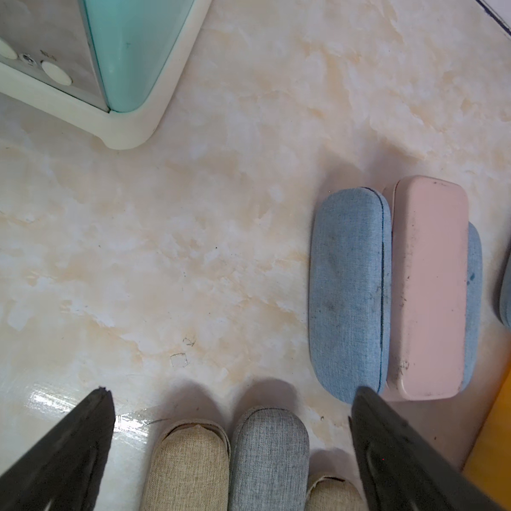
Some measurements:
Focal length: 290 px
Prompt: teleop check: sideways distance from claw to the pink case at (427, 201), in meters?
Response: 0.15 meters to the right

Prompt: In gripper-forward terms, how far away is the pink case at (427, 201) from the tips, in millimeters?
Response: 148 millimeters

